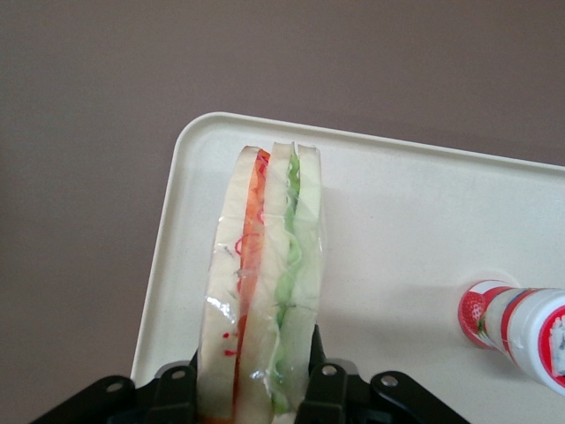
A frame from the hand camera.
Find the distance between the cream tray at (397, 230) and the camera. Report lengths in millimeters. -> about 261 millimeters
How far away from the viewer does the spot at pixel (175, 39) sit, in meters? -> about 0.278 meters
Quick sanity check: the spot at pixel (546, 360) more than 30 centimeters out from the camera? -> no
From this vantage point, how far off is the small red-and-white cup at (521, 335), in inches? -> about 7.2 inches
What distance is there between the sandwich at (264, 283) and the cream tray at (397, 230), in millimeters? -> about 153 millimeters
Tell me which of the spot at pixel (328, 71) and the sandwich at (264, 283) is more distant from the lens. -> the spot at pixel (328, 71)
